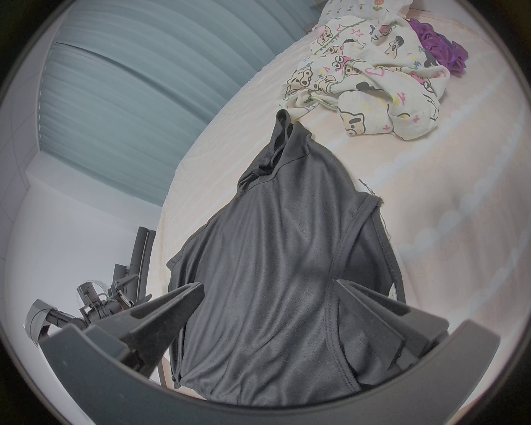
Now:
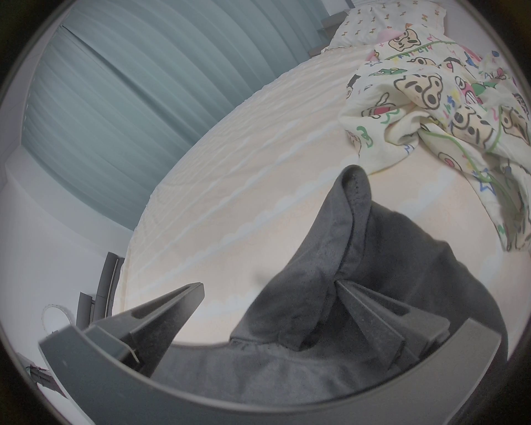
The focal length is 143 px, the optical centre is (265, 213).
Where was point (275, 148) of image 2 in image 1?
[258, 120]
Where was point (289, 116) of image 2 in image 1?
[269, 98]
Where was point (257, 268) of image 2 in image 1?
[243, 171]
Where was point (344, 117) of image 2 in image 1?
[276, 101]
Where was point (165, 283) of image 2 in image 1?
[198, 204]
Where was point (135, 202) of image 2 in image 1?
[160, 180]
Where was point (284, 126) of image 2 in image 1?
[265, 105]
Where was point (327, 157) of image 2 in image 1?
hidden
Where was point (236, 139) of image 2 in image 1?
[240, 116]
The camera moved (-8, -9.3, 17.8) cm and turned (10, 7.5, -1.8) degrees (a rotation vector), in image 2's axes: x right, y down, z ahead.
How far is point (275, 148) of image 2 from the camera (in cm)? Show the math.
In image 1: (258, 120)
Lens distortion: too large to triangulate
Estimated depth ~ 22.3 cm
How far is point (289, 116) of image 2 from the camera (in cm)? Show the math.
In image 1: (269, 98)
Lens distortion: too large to triangulate
Estimated depth ~ 25.7 cm
